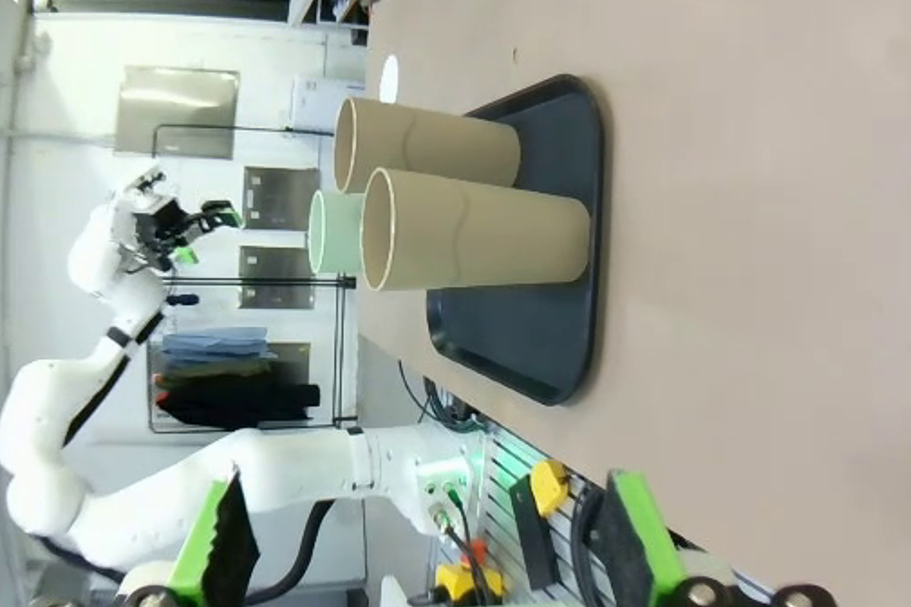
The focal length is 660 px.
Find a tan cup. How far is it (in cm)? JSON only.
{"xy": [378, 136], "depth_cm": 55.1}
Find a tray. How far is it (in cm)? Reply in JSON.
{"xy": [526, 336], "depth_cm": 56.9}
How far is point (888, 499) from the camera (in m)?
0.23
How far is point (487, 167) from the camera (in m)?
0.57
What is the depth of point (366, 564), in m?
4.94
